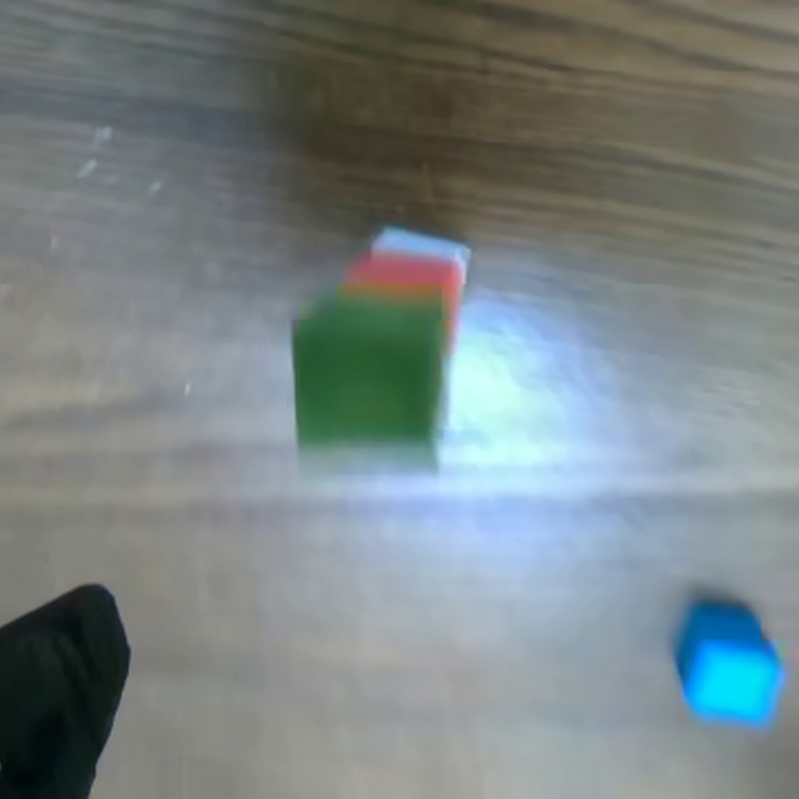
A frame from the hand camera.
Hey, the gripper's getting a bit close to the green cube at pixel column 367, row 373 — which way should it scoot sideways to back off? -> Right
As seen in the frame, on which horizontal side of the pale cube at pixel column 425, row 240 are the fingertips? -> Right
To reach the pale cube at pixel column 425, row 240, which is stationary, would the green cube at pixel column 367, row 373 move closer to the camera or farther from the camera? -> Farther
Image-space vertical direction needed to move the pale cube at pixel column 425, row 240 onto the green cube at pixel column 367, row 373: up or down? -> Down
